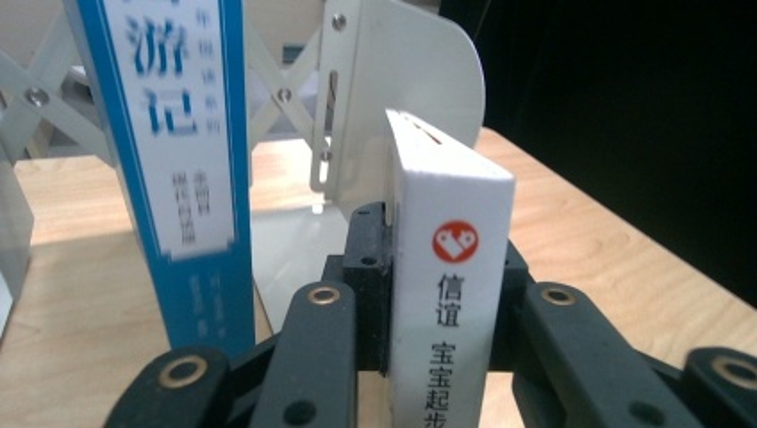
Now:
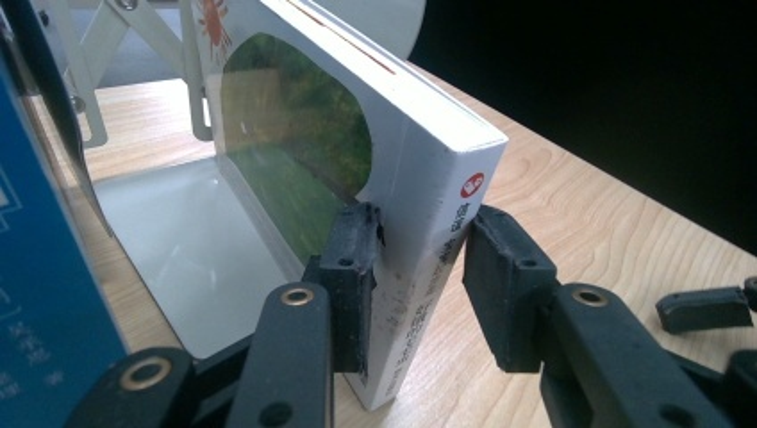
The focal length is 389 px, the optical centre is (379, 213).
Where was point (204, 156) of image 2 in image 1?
[314, 204]
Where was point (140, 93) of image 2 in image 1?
[276, 149]
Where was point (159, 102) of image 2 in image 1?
[289, 158]
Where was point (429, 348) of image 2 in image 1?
hidden
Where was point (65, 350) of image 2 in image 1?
[231, 315]
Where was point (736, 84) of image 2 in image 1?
out of view
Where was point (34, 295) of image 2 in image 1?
[230, 281]
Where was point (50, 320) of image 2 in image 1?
[231, 296]
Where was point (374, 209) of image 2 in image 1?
moved
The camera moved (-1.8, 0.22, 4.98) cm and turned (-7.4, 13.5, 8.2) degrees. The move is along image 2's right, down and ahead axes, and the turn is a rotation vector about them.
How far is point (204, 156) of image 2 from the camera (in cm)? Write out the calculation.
Same point in image 1: (314, 204)
Lens distortion: small
Corrected for the turn = (314, 204) rotated by (7.4, -13.5, -8.2) degrees = (208, 168)
Shift in y = 168 - 156 = 12 px
Pixels from centre = 168 - 213 = -45 px
Depth = (focal length * move down - pixels from centre * move ahead) / shift = (389 * 0.22 - (-45) * 4.98) / 12 = (85.58 - (-224.1)) / 12 = 309.68 / 12 = 25.8 cm
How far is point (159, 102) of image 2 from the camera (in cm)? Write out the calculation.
Same point in image 1: (289, 158)
Lens distortion: small
Corrected for the turn = (289, 158) rotated by (7.4, -13.5, -8.2) degrees = (169, 120)
Shift in y = 120 - 102 = 18 px
Pixels from centre = 120 - 213 = -93 px
Depth = (focal length * move down - pixels from centre * move ahead) / shift = (389 * 0.22 - (-93) * 4.98) / 18 = (85.58 - (-463.14)) / 18 = 548.72 / 18 = 30.5 cm
